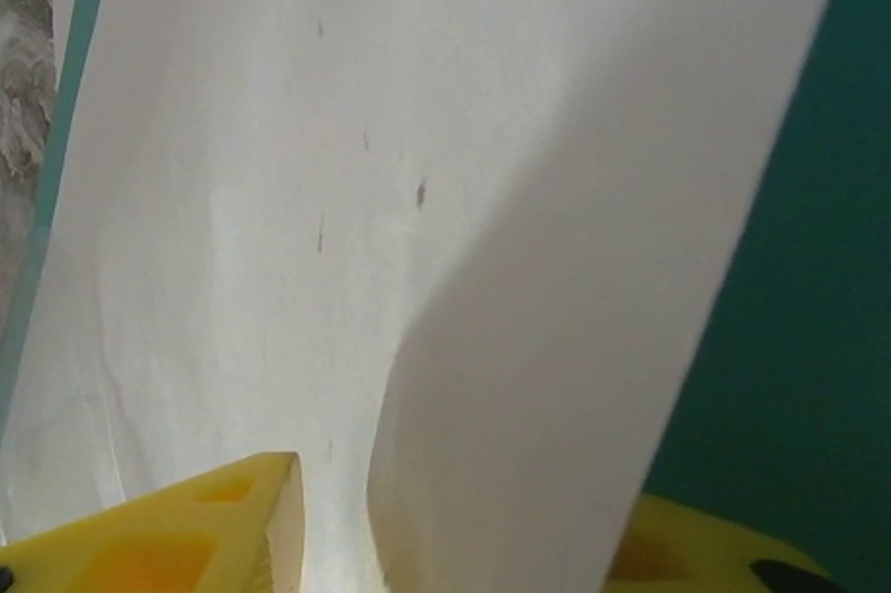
- From the wrist camera, does the folder at (860, 314) show up left or right of the gripper?
- Right, I think.
- How far left/right, up/down and in/out from the fingertips is the file at (390, 18) in millimetres?
- 2 millimetres to the right, 42 millimetres up and 66 millimetres forward from the fingertips.
- in gripper frame, up/down to the folder at (860, 314) in millimetres?
- Looks like 24 millimetres up.
